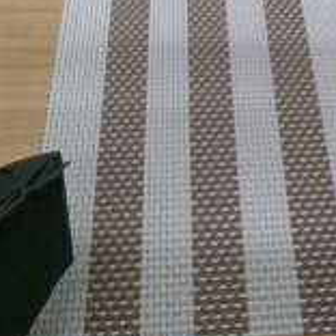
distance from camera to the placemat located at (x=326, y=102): 11.8 cm
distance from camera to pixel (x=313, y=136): 11.4 cm
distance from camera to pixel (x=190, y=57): 12.9 cm
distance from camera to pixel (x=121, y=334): 10.0 cm
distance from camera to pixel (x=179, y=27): 13.4 cm
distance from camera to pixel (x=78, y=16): 14.1 cm
